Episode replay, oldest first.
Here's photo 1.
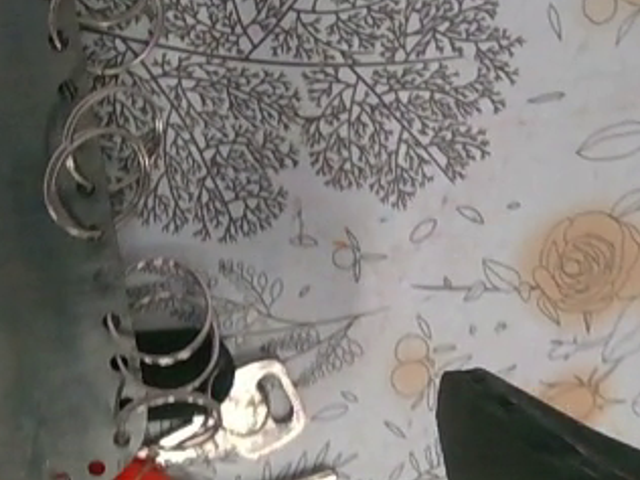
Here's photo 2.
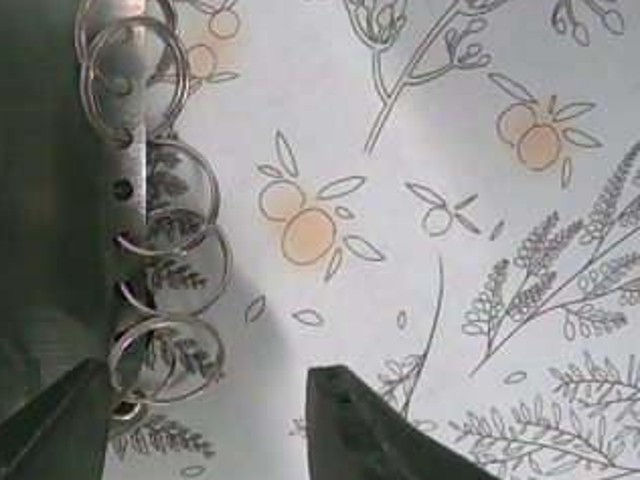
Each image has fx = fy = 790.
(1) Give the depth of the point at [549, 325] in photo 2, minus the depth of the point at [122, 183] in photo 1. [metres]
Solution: 0.026
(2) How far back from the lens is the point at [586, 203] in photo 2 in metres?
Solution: 0.194
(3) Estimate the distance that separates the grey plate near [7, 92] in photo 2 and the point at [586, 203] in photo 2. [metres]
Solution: 0.133
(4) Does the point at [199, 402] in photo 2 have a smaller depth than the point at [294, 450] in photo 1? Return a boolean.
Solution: true
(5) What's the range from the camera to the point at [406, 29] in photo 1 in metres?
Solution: 0.182
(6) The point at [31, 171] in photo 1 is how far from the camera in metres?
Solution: 0.160
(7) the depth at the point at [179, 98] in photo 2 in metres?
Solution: 0.161
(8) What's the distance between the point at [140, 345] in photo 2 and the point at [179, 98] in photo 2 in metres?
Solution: 0.052
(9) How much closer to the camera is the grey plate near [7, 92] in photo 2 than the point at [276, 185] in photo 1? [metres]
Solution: 0.033
